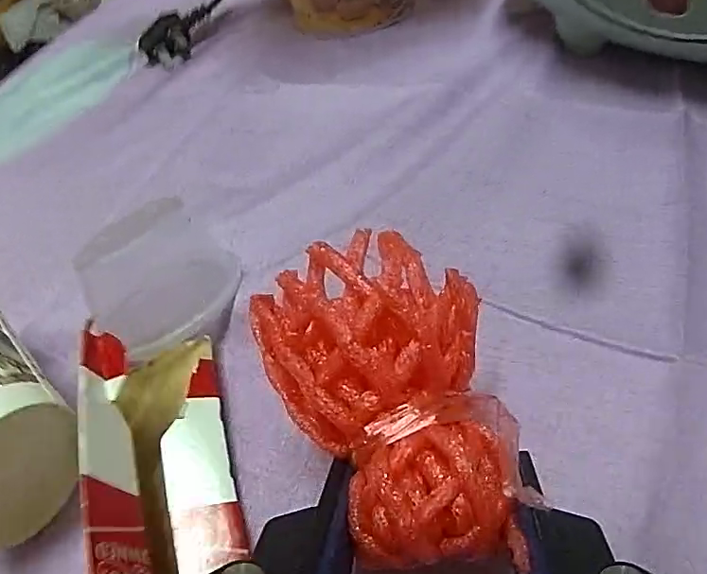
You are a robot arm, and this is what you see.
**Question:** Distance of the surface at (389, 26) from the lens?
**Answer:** 323 mm.

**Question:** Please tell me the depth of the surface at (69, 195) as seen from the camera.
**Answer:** 271 mm.

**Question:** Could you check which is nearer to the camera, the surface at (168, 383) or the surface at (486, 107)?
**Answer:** The surface at (168, 383).

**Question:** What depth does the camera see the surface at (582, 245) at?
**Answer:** 178 mm.

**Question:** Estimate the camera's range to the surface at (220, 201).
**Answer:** 234 mm.

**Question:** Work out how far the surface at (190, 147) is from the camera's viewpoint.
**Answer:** 271 mm.

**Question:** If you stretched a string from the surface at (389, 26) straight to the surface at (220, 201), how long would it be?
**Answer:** 166 mm.

